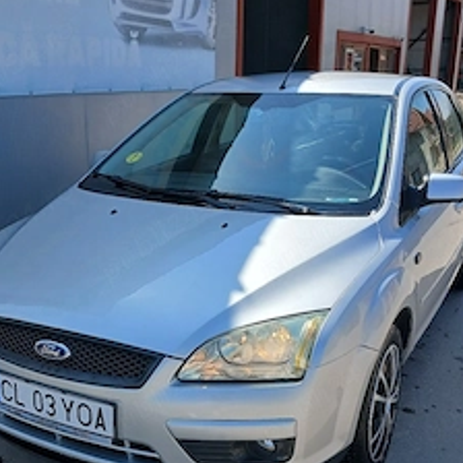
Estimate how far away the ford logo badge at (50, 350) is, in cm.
203.1
